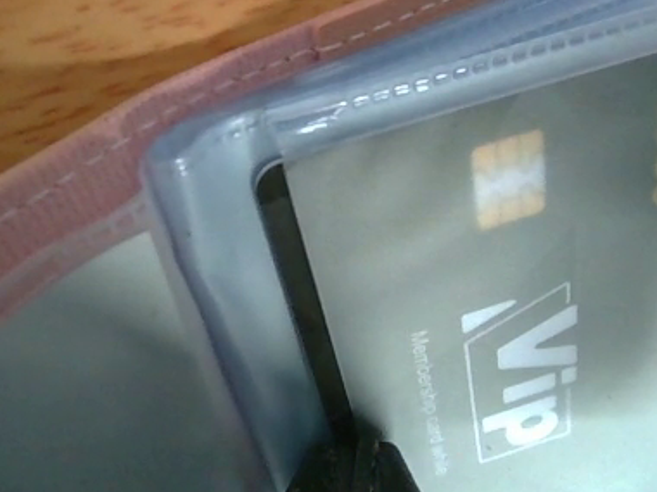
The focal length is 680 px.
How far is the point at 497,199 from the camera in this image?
0.245ft

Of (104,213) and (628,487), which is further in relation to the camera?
(628,487)

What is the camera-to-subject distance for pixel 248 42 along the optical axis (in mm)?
67

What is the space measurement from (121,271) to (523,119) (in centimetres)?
4.4

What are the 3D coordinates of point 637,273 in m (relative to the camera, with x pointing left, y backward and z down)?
(-0.040, -0.085, 0.004)

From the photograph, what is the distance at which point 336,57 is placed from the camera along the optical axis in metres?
0.070

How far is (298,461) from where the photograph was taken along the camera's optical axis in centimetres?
8.9

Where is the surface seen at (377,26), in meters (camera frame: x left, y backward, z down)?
(-0.005, -0.071, -0.023)

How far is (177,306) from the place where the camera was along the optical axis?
71 mm

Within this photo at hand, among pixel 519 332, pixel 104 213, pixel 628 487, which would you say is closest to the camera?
pixel 104 213

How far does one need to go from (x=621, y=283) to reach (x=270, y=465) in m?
0.051

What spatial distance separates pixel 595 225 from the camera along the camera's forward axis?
3.14 inches

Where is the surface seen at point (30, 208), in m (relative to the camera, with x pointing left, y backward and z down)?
(0.026, -0.061, -0.003)

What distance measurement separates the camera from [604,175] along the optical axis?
7.6cm

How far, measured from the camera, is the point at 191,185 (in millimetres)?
63

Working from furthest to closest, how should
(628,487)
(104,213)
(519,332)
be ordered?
(628,487), (519,332), (104,213)

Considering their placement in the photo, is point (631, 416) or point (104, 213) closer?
point (104, 213)

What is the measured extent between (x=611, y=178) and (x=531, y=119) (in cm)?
1.4

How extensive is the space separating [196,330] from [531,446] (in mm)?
55

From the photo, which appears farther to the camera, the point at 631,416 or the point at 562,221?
the point at 631,416

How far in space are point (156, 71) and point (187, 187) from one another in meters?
0.012

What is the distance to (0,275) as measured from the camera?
6.1 centimetres
